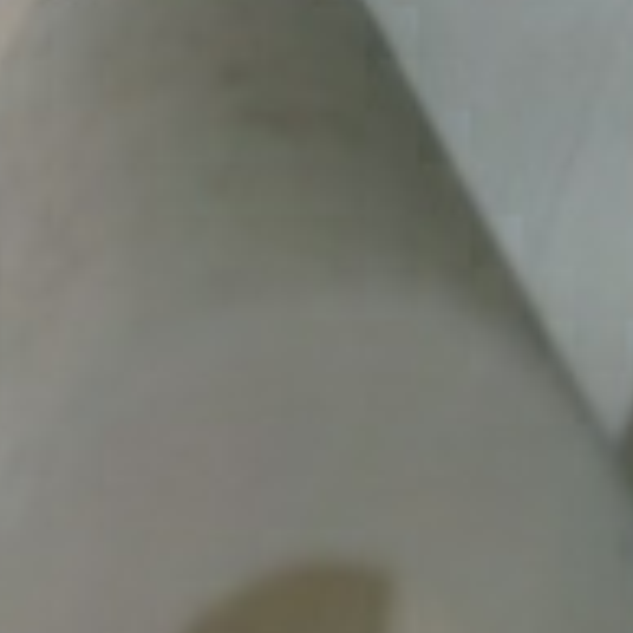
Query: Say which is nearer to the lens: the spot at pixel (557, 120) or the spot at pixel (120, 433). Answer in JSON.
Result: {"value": "spot at pixel (120, 433)"}
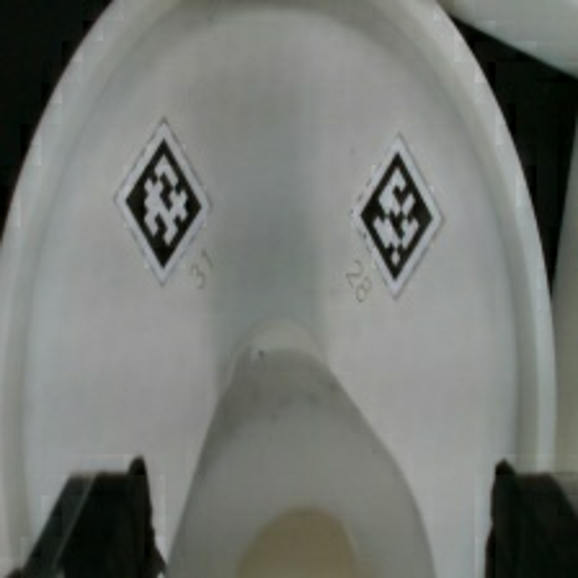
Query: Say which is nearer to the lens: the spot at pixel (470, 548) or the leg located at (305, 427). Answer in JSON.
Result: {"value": "leg located at (305, 427)"}
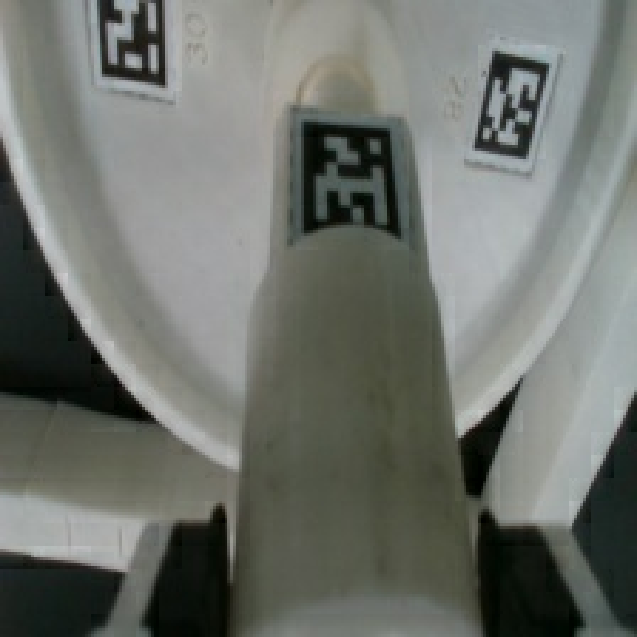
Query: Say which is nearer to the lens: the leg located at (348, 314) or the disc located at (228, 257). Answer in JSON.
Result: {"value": "leg"}
